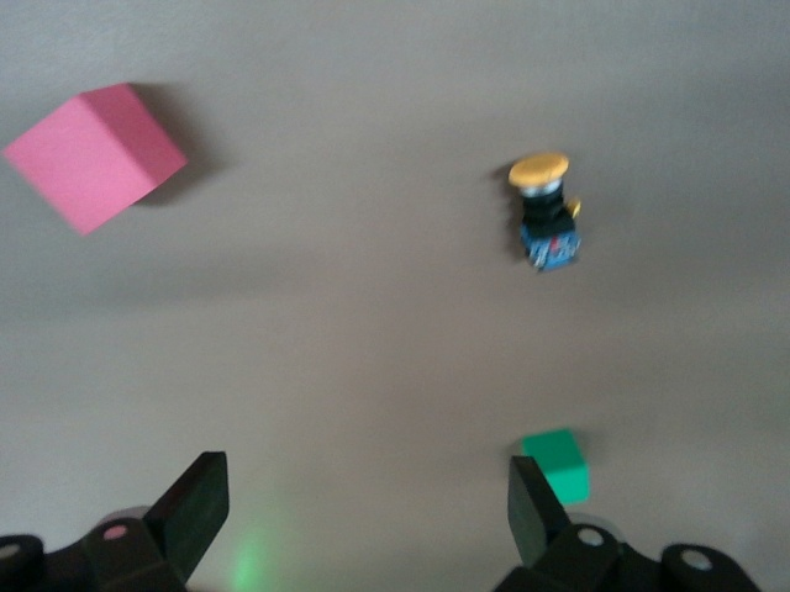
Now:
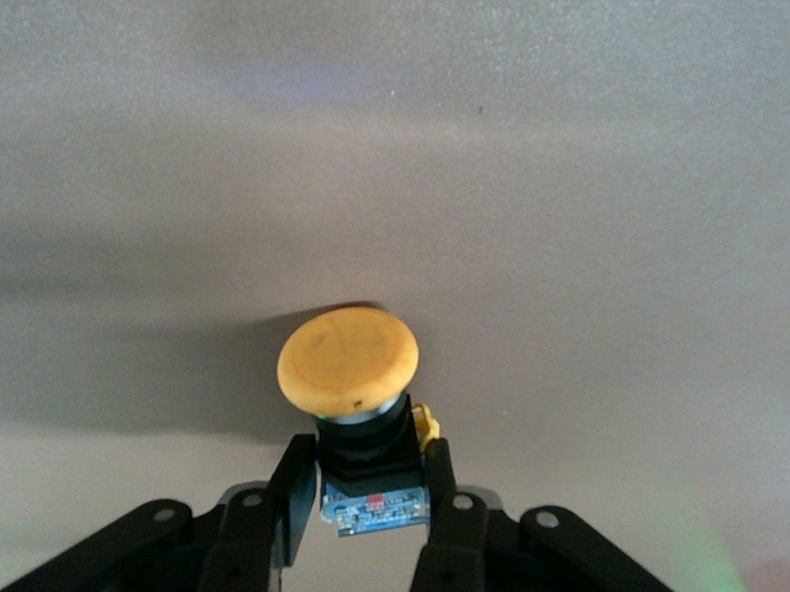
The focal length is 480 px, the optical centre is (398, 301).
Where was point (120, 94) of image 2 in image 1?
[451, 81]
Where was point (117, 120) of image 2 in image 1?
[450, 90]
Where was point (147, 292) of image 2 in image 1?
[452, 161]
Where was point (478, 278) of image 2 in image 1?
[585, 133]
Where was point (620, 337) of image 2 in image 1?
[661, 154]
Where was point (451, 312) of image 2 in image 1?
[576, 152]
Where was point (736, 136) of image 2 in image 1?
[689, 45]
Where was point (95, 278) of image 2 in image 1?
[434, 157]
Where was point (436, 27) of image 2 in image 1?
[557, 33]
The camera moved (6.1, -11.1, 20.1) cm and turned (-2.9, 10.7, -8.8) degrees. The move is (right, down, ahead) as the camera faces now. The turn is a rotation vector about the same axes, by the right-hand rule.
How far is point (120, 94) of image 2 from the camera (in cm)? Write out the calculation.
Match in image 1: (451, 81)
Lens distortion: small
With the camera's turn undone = (451, 81) rotated by (2.9, -10.7, 8.8) degrees = (397, 57)
Shift in x = 397 - 120 = 277 px
Pixels from centre = 397 - 398 = -1 px
Depth = (focal length * move right - pixels from centre * move ahead) / shift = (480 * 6.1 - (-1) * 20.1) / 277 = (2928 - (-20.1)) / 277 = 2948.1 / 277 = 10.6 cm
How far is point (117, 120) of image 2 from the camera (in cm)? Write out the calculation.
Match in image 1: (450, 90)
Lens distortion: small
With the camera's turn undone = (450, 90) rotated by (2.9, -10.7, 8.8) degrees = (395, 66)
Shift in x = 395 - 117 = 278 px
Pixels from centre = 395 - 398 = -3 px
Depth = (focal length * move right - pixels from centre * move ahead) / shift = (480 * 6.1 - (-3) * 20.1) / 278 = (2928 - (-60.3)) / 278 = 2988.3 / 278 = 10.7 cm
